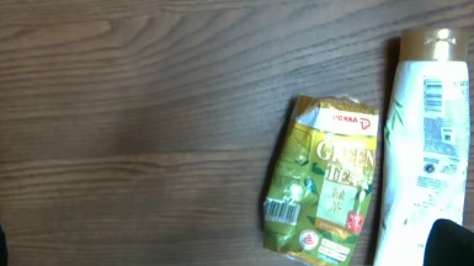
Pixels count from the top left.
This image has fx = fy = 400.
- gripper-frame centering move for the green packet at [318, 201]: 85 mm right / 135 mm down
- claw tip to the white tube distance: 269 mm
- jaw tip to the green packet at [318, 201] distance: 236 mm
